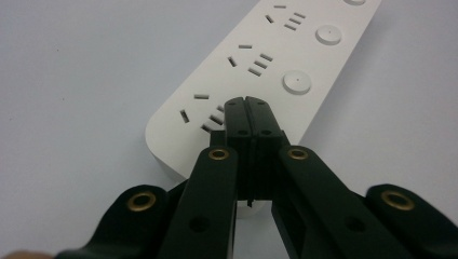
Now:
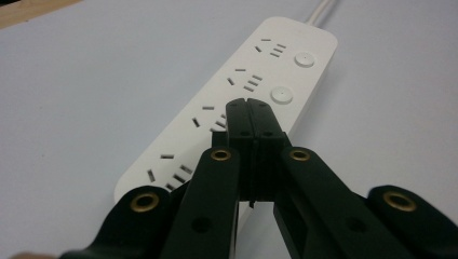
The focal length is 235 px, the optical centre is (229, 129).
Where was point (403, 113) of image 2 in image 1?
out of view
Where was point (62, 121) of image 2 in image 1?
[79, 65]
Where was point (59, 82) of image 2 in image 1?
[74, 25]
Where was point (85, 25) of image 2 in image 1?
out of view
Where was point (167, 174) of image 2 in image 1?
[203, 115]
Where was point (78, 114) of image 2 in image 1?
[96, 59]
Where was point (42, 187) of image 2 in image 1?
[64, 131]
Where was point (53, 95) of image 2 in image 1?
[68, 38]
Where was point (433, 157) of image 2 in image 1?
out of view
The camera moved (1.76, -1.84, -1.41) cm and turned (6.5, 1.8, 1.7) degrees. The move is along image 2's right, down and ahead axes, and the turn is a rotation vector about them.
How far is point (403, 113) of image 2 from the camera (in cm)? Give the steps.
Same point in image 1: out of view, so can't triangulate
Estimated depth ≈ 19.1 cm
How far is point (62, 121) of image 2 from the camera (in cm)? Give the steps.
Same point in image 1: (79, 65)
Lens distortion: small
Without the rotation = (79, 65) rotated by (-6.5, -1.8, -1.7) degrees = (71, 96)
Shift in y = 96 − 121 = -25 px
Pixels from centre = 96 − 129 = -33 px
Depth = (focal length × move down − pixels from centre × move ahead) / shift = (235 × (-1.84) − (-33) × (-1.41)) / (-25) = (-432.4 − 46.53) / (-25) = -478.93 / (-25) = 19.2 cm
